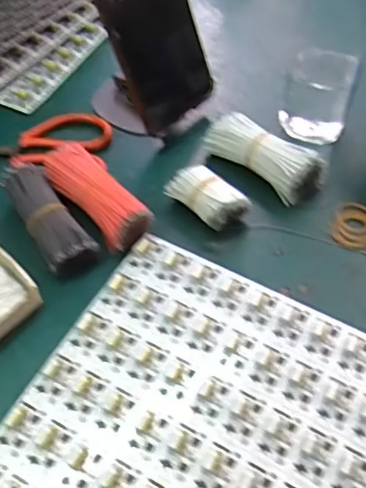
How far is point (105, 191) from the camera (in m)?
0.37
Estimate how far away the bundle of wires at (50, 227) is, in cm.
37.9
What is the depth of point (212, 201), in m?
0.38
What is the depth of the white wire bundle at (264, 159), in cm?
41.3
